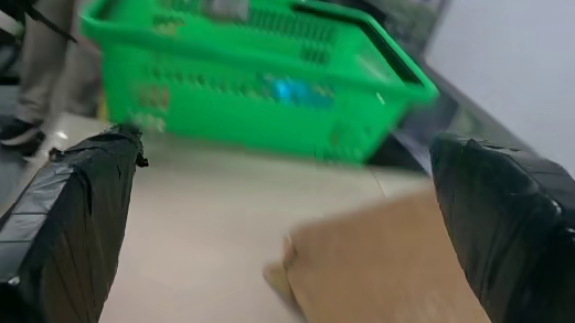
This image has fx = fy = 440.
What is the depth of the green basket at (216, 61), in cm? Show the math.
Actual size ≈ 37.0 cm
Opposite edges: (98, 42), (433, 98)
Size in pixels = √((433 − 98)² + (98 − 42)²) = 340 px
Depth = focal length × actual size / size in pixels = 440 × 37.0 / 340 = 47.9 cm
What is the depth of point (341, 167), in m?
0.54
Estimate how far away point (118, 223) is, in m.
0.09
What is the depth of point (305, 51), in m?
0.72
